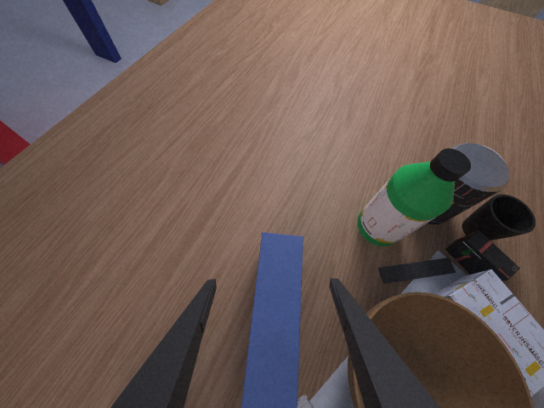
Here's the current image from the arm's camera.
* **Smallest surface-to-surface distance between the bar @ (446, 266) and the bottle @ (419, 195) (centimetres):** 2.9
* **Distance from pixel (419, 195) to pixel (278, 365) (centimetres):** 21.8
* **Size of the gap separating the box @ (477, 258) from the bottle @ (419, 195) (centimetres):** 6.6
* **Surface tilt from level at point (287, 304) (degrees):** 0
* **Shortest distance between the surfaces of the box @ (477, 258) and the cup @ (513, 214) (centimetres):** 1.3
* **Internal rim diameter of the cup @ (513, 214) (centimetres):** 5.1
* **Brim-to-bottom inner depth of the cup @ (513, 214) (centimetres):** 5.9
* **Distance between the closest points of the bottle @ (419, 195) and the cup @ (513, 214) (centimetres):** 8.9
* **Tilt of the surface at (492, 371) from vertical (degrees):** 17
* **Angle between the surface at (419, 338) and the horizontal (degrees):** 32
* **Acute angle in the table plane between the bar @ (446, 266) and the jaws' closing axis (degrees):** 8
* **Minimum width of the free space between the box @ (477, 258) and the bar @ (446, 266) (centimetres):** 0.8
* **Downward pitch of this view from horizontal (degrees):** 63
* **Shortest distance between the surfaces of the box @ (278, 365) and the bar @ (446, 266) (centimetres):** 11.8
